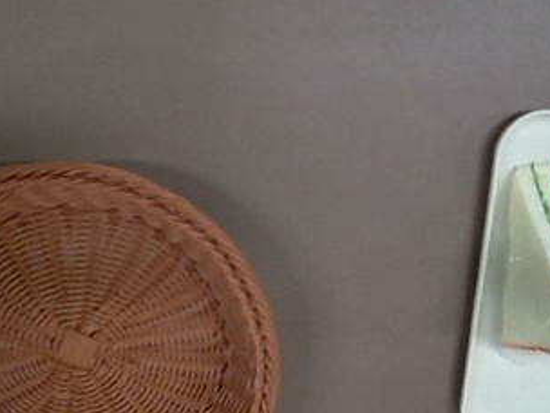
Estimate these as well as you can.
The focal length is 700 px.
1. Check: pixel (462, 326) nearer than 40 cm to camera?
No.
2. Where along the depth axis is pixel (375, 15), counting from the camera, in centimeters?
Approximately 50 cm.
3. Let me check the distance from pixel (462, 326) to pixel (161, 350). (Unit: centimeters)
approx 23 cm
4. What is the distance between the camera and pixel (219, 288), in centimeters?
Depth: 50 cm.
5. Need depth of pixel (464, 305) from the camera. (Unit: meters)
About 0.55 m from the camera.
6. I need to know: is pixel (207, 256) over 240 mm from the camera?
Yes.
